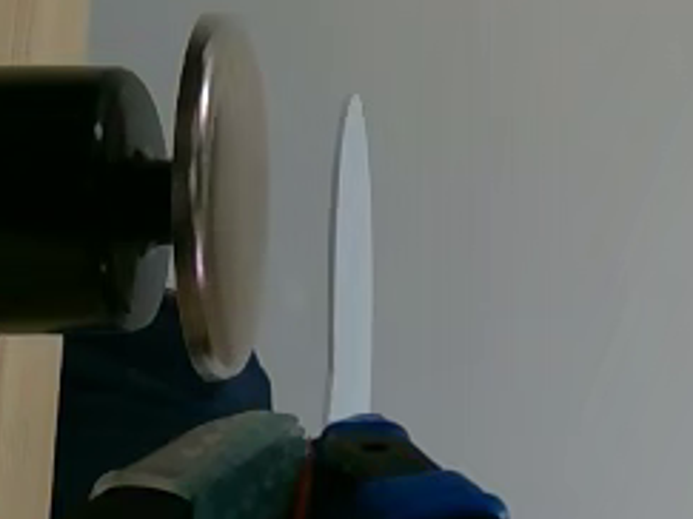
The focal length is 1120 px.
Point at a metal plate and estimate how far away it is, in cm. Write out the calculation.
Pixel: (221, 135)
Opposite edges: (219, 18), (219, 377)
Size in the image = 377 - 18 = 359 px
Real size: about 4.4 cm
Distance = focal length * real size / size in the image = 1120 * 4.4 / 359 = 13.7 cm
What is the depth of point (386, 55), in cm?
81.7
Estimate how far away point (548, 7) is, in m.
0.801
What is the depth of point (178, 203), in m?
0.128
